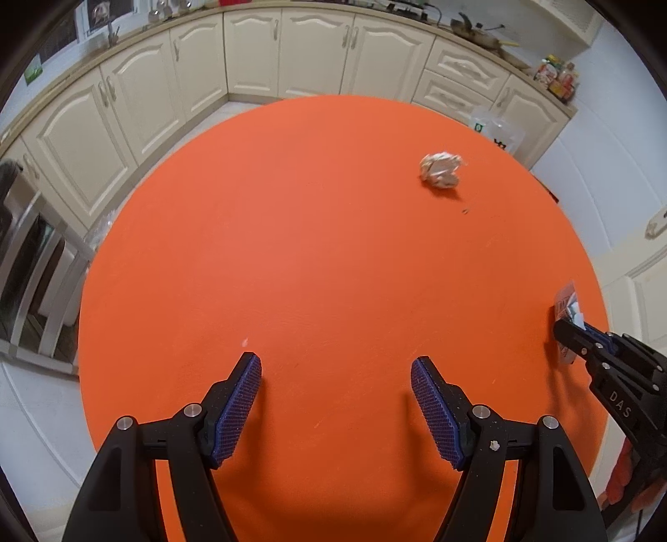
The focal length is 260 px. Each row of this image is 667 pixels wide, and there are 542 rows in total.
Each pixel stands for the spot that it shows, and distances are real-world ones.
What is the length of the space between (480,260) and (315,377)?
17.5 centimetres

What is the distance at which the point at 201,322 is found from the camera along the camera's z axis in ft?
0.54

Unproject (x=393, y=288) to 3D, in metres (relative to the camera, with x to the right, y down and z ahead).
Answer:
(0.043, -0.002, 0.192)

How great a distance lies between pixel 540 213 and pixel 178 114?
1.71m

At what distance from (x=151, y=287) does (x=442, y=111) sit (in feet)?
4.90

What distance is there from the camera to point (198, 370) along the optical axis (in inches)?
5.99

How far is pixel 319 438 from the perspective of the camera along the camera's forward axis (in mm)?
146

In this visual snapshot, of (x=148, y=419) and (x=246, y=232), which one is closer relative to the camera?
(x=148, y=419)

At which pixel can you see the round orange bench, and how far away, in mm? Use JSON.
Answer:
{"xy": [317, 250], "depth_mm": 196}

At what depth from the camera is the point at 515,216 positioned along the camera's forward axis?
0.828ft

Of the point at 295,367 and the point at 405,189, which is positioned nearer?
the point at 295,367

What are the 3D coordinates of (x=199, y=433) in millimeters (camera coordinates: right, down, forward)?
(-45, 47, 70)

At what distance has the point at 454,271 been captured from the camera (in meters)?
0.21

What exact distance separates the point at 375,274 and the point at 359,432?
11.2 centimetres

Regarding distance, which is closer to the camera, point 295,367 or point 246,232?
point 295,367

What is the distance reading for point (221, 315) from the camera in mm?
168

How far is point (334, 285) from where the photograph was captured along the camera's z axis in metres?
0.19

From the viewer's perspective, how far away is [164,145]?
3.664 ft
